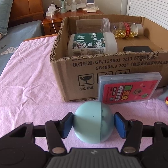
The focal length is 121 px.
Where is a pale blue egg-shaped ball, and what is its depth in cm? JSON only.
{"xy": [93, 123], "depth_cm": 12.8}
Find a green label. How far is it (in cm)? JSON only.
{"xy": [92, 44], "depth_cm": 19.2}
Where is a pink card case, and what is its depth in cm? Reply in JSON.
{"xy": [127, 89], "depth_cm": 15.8}
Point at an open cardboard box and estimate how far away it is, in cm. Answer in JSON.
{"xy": [111, 68], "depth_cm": 14.7}
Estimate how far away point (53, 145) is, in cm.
6.6
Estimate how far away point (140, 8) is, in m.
0.844
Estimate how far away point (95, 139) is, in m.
0.123
